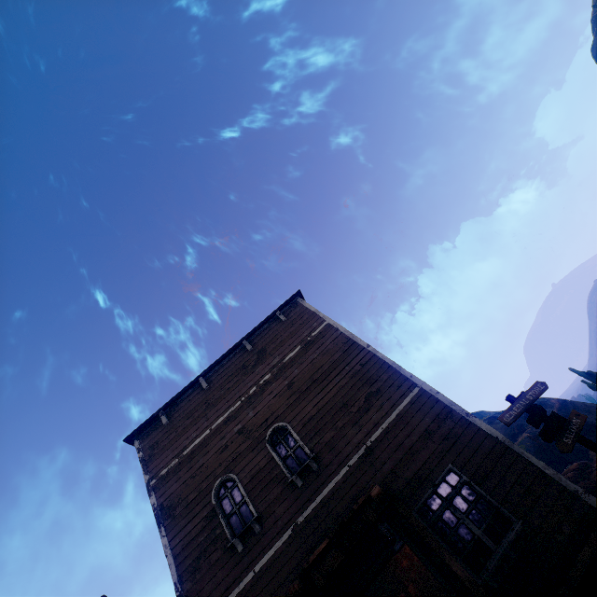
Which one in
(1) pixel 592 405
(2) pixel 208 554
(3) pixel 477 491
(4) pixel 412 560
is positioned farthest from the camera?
(1) pixel 592 405

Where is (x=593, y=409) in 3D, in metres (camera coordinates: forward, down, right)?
(24.09, 8.92, 23.83)

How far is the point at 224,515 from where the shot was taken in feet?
26.3

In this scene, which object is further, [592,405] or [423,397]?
[592,405]

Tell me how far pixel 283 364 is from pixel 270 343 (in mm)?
1158

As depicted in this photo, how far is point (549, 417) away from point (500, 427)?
24943 mm

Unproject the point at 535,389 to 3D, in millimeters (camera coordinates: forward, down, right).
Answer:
(7508, 2288, 5971)

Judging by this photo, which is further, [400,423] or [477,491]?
[400,423]

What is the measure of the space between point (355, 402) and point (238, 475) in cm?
398

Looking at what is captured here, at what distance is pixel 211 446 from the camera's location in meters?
9.48

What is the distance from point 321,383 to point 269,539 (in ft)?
13.7

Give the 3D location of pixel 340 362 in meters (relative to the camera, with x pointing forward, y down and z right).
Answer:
(9.90, 2.12, 1.38)

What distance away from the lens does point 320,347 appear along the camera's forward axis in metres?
10.6

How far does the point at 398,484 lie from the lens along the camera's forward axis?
7094 millimetres

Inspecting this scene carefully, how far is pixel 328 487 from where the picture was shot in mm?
7562

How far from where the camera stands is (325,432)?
28.0 feet

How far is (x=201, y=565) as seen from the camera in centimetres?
740

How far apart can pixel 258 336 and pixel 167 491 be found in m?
5.75

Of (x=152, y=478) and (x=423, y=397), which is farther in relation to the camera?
(x=152, y=478)

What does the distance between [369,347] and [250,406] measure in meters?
4.43

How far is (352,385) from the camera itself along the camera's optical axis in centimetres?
919

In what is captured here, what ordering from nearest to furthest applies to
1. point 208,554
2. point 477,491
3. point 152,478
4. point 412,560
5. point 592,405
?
point 477,491 → point 208,554 → point 152,478 → point 412,560 → point 592,405

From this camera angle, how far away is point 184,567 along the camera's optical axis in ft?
24.6
